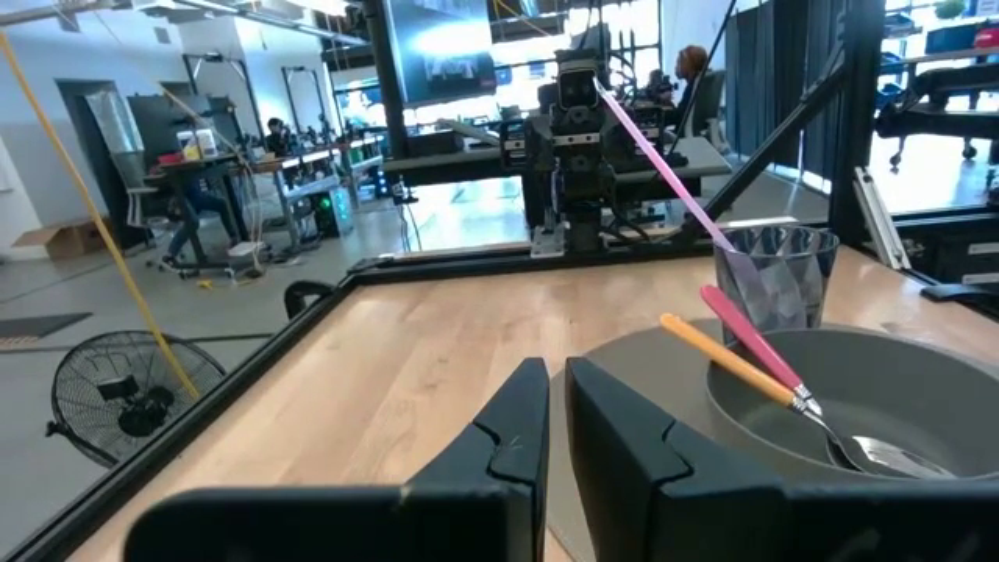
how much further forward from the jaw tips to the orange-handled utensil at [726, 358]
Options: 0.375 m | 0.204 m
0.204 m

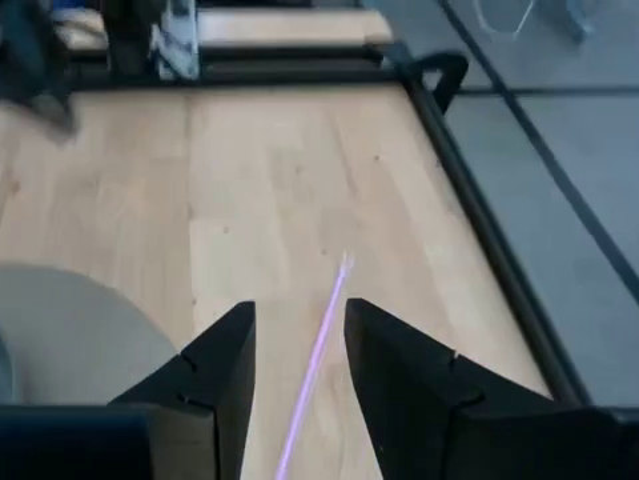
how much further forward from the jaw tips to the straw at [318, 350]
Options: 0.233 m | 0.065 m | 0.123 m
0.233 m

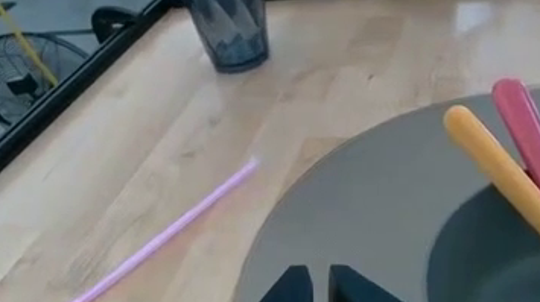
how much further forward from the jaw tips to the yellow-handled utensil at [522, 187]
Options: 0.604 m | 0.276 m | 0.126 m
0.126 m

